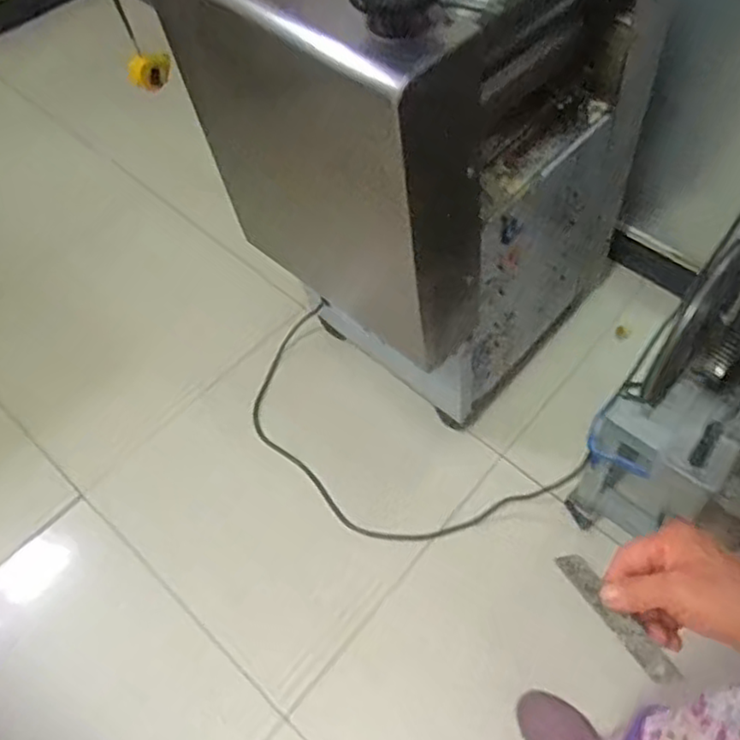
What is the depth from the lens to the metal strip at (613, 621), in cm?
44.7
